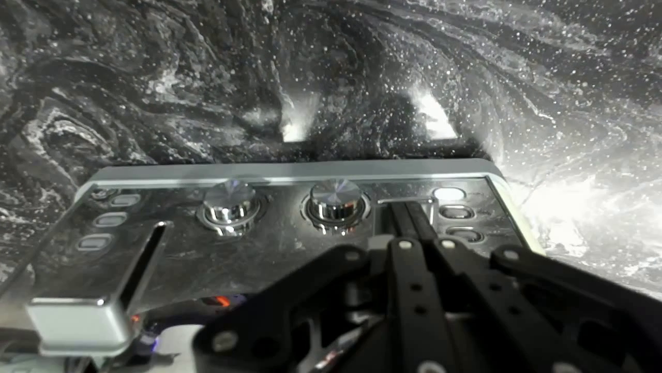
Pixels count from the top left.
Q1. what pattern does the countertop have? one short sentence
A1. It has a dark marbled pattern with white and grey swirls and speckles.

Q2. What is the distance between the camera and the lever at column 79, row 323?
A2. 0.129 m

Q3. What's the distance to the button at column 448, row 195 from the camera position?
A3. 0.207 m

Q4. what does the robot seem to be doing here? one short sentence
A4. It seems to be operating the controls on a shiny silver appliance.

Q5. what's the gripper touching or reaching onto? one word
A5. appliance

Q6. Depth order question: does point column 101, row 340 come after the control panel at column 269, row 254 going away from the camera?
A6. No

